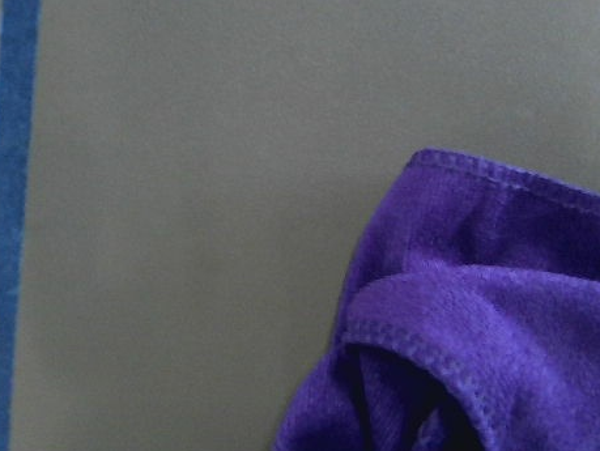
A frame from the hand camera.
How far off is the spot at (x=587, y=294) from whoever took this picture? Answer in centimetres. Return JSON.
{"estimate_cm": 14.5}
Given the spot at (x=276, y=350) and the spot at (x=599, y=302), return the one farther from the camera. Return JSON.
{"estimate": "spot at (x=276, y=350)"}
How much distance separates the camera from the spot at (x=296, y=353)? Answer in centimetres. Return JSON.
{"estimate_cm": 17.0}
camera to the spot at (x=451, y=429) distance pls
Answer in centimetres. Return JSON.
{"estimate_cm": 13.6}
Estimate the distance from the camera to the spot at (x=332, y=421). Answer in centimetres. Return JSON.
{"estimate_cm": 14.7}
